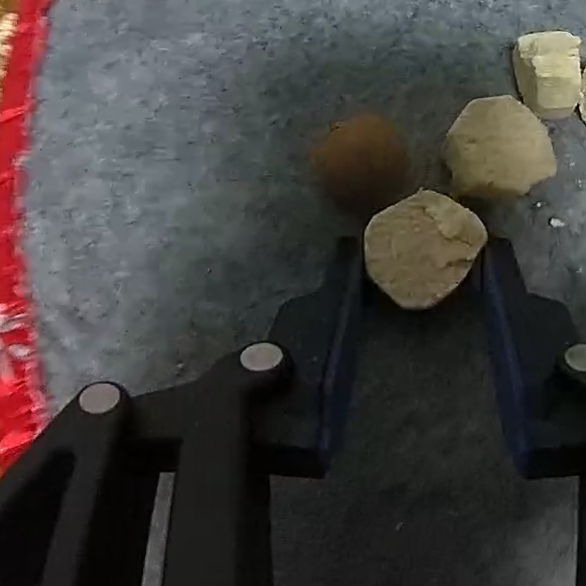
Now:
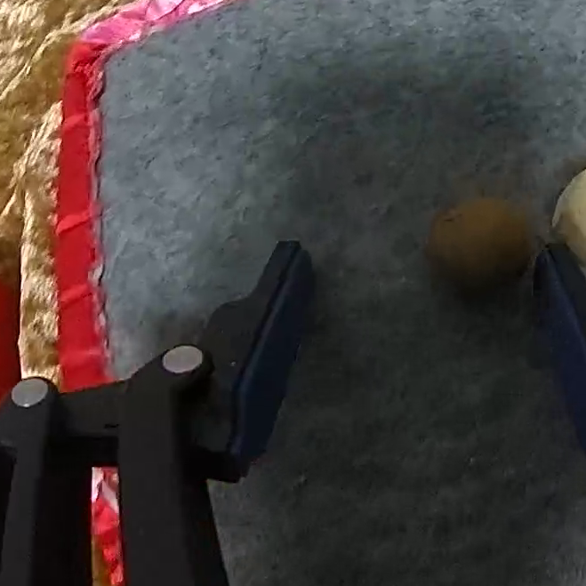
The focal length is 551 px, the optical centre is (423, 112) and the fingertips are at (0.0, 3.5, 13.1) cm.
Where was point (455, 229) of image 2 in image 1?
[338, 140]
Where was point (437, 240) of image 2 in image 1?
[322, 150]
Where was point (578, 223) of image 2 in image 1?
[459, 148]
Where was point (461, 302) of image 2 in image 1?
[340, 210]
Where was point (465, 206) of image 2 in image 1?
[352, 121]
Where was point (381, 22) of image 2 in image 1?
out of view
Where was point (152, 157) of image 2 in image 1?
[85, 61]
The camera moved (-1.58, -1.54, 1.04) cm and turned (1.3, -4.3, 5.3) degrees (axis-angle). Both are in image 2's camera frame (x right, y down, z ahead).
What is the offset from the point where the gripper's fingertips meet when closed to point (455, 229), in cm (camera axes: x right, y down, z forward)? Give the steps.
Match in image 1: (338, 140)
Lens distortion: small
Corrected for the turn = (338, 140) rotated by (-1.3, 4.3, -5.3) degrees = (383, 158)
Shift in x = 383 - 455 = -72 px
Pixels from centre = 383 - 423 = -40 px
Depth = (focal length * move right - pixels from centre * move ahead) / shift = (551 * (-1.58) - (-40) * 1.04) / (-72) = (-870.58 - (-41.6)) / (-72) = -828.98 / (-72) = 11.5 cm
Right of the camera = (x - centre x) * depth / focal length = (455 - 423) * 11.5 / 551 = 0.7 cm
Down from the camera = (y - centre y) * depth / focal length = (229 - 112) * 11.5 / 551 = 2.4 cm
From the fingertips = (right, down, depth) - fingertips = (0.7, 2.4, 11.5) - (0.0, 3.5, 13.1) = (0.7, -1.1, -1.6) cm
If I closed now, would that point be between the fingertips? maybe
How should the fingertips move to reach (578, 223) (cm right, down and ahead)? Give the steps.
Match in image 1: (459, 148)
Lens distortion: too large to triangulate
Estimated depth ~ 11.9 cm
Right of the camera ~ 3.5 cm
Down from the camera ~ 2.5 cm
From the fingertips = (right, down, depth) - fingertips = (3.5, 2.5, 11.9) - (0.0, 3.5, 13.1) = (3.5, -1.0, -1.2) cm
If I closed now, would that point be between the fingertips? maybe
